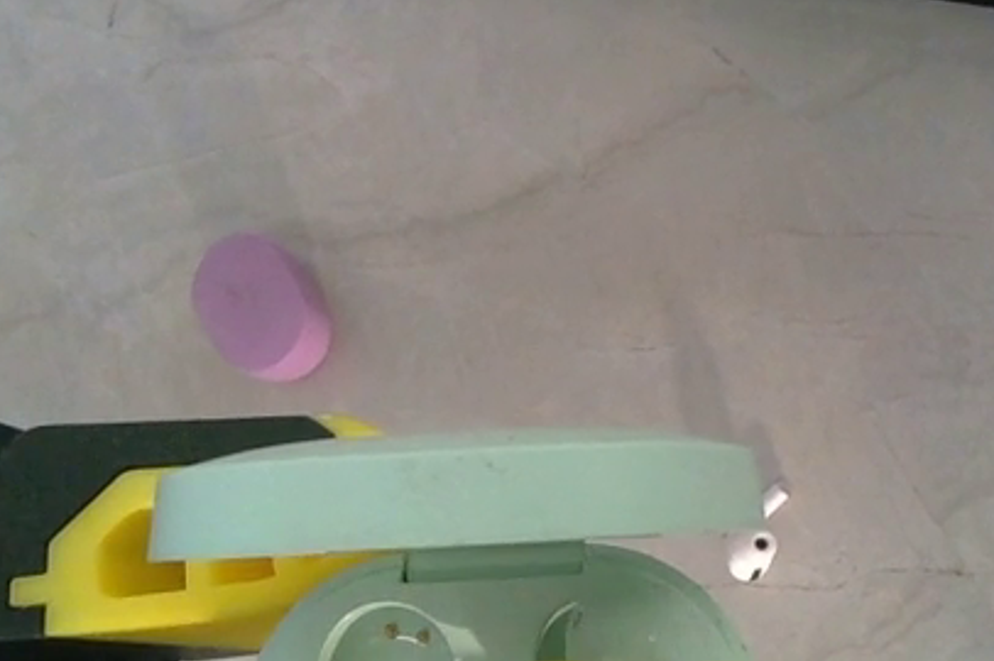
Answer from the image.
Question: If you counted objects on each side of the photo's vertical midline, which side's count, right or left, would leave out the pink disc?
Answer: Right

Question: Hit the pink disc from its left side, as seen in the image: would it move toward the picture's middle?
Answer: Yes

